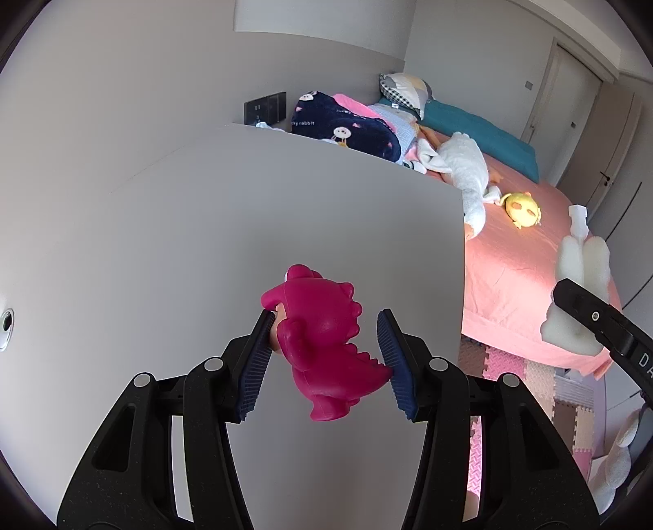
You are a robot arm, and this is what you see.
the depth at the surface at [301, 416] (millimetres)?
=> 145 mm.
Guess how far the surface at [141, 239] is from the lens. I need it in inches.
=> 8.8 in.
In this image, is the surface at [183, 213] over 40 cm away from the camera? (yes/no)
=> No.
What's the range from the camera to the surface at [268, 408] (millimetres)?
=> 145 mm.
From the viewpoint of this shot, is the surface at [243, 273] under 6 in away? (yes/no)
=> No.
